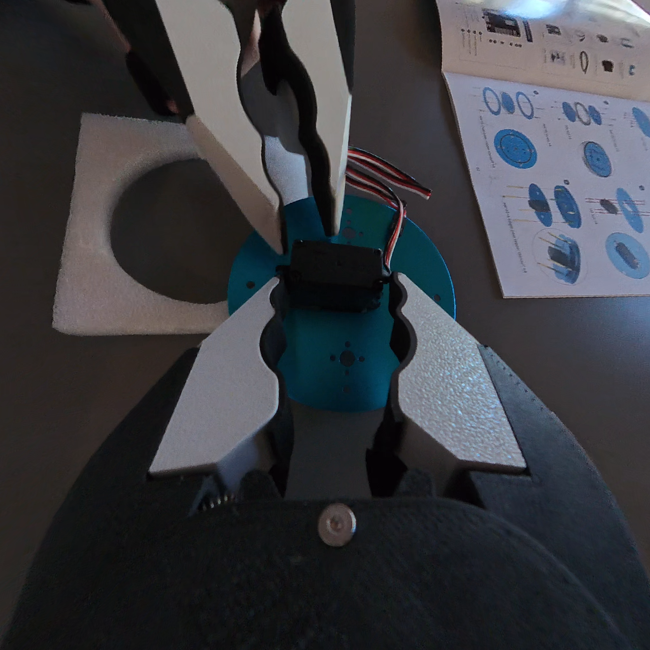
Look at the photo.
Give me the depth of the spot at (444, 187). Report lengths in cm.

21.8

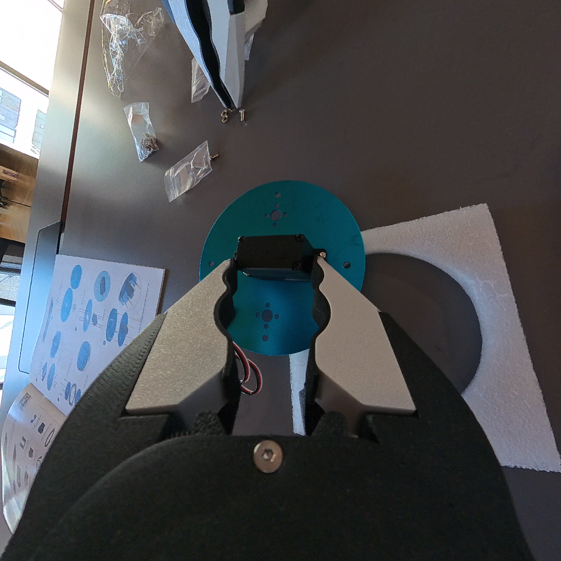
Give me the depth of the spot at (137, 221). Report lengths in cm.

29.8

